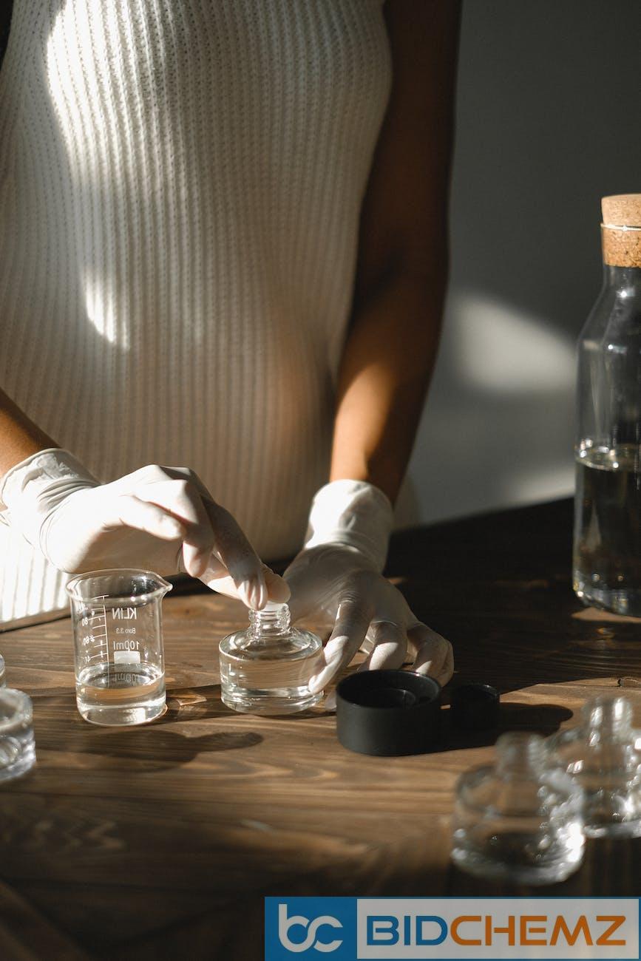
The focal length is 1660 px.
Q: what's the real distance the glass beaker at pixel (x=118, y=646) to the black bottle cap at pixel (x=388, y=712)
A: around 14.1cm
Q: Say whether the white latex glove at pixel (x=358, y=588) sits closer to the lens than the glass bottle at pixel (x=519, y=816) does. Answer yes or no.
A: no
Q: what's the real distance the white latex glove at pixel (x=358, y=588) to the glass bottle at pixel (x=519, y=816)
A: around 21.2cm
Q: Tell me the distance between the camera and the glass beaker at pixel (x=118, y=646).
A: around 78.4cm
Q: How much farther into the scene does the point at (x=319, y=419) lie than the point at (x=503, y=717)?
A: around 33.6cm
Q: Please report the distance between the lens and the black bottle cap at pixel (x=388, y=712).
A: around 72.2cm
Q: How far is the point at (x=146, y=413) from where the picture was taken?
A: around 101.5cm
